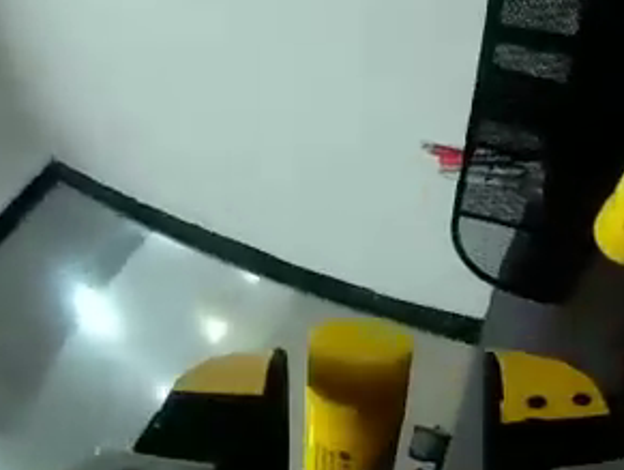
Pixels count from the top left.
The spot at (176, 282) — depth (metres)?
1.246 m
From the spot at (543, 355), how far is the spot at (500, 327) (metres)?
0.352 m
How far is it from the spot at (324, 292) over to the spot at (110, 48) (metres)?
0.798 m
How far away does the spot at (397, 310) sit from the point where this was shot (metres)?
1.105 m
Between the spot at (509, 406) and the spot at (110, 48), how much farther out is the latter (metres)?
0.852 m
What distance is there between the spot at (509, 406) and the spot at (397, 310) (metres)?
1.050 m
